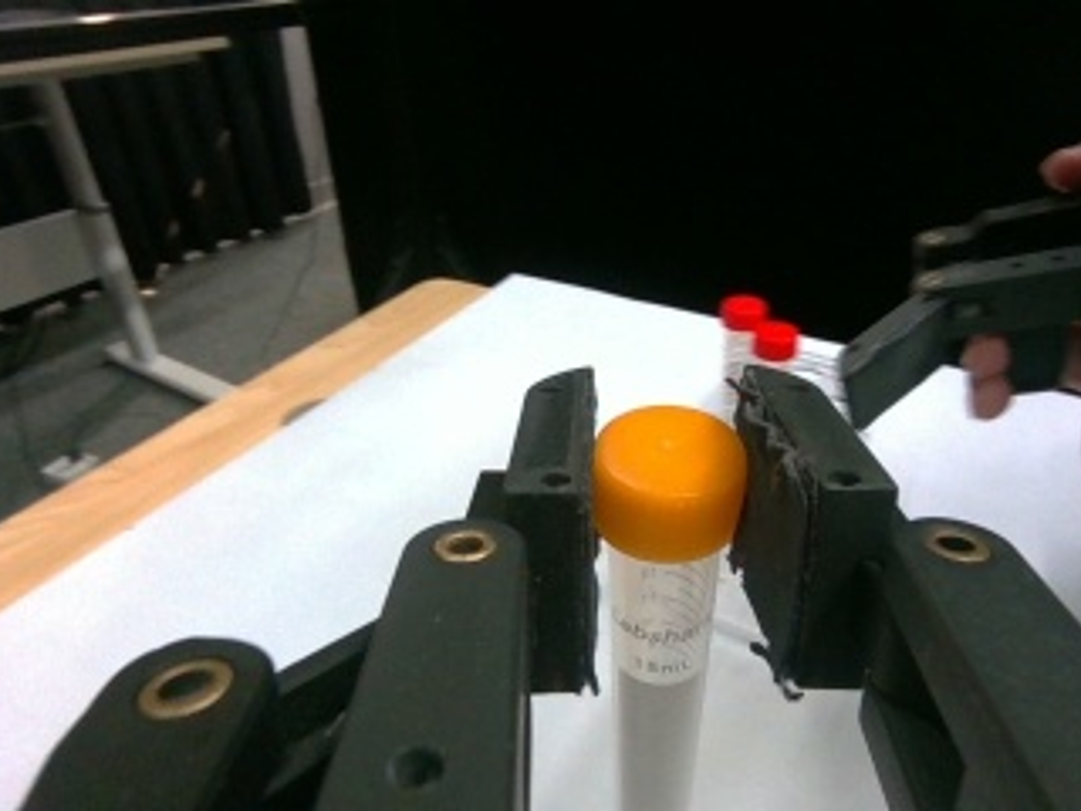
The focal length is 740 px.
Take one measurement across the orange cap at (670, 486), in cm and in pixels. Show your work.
Actual size ≈ 2.0 cm
Edges: (670, 407), (670, 562)
Size in the image = 562 - 407 = 155 px
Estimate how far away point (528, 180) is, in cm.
131.5
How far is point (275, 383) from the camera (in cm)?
57.2
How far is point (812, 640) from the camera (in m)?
0.076
